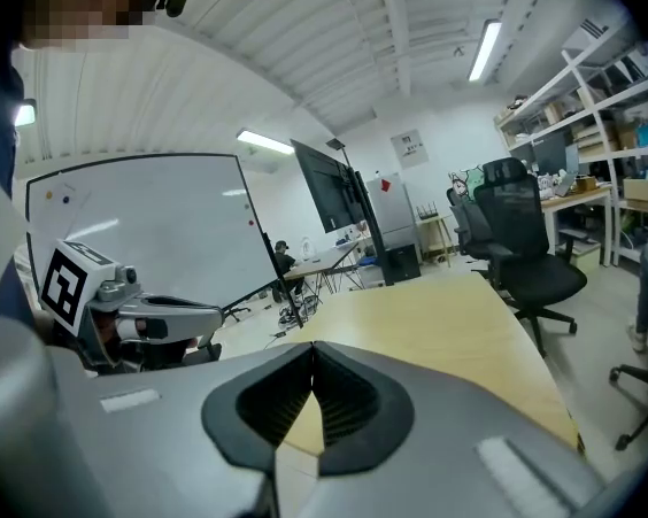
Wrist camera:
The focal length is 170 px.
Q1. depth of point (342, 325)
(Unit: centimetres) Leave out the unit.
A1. 52.3

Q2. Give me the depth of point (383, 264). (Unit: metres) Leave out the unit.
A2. 1.641

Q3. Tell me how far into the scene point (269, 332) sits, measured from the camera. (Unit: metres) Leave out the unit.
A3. 2.138

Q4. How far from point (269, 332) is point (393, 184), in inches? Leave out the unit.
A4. 108.4

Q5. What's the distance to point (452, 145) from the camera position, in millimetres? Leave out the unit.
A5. 2127

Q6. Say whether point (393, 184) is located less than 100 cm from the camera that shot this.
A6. Nope

